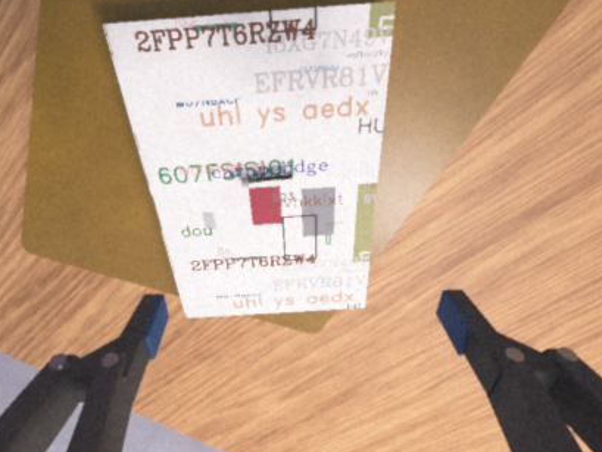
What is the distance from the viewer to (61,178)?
0.205m

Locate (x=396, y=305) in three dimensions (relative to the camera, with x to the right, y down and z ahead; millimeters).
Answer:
(78, 66, 299)

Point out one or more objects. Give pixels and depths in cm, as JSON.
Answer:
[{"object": "bolt", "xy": [264, 178], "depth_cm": 19.9}, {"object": "book", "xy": [261, 125], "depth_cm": 18.6}]

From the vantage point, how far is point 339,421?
0.398 m

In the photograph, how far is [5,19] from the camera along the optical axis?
0.514 feet

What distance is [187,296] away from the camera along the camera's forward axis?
0.254 m

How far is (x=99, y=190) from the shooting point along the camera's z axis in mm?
213

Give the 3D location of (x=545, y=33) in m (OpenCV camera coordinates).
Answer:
(0.127, -0.102, 0.187)

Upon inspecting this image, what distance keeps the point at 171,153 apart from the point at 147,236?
0.075m

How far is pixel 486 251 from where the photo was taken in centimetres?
27.3

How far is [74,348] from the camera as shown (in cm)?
29.9

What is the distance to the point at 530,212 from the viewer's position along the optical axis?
25.6 cm

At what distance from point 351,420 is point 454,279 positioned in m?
0.216

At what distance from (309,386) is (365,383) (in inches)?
2.21

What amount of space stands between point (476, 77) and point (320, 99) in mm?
90
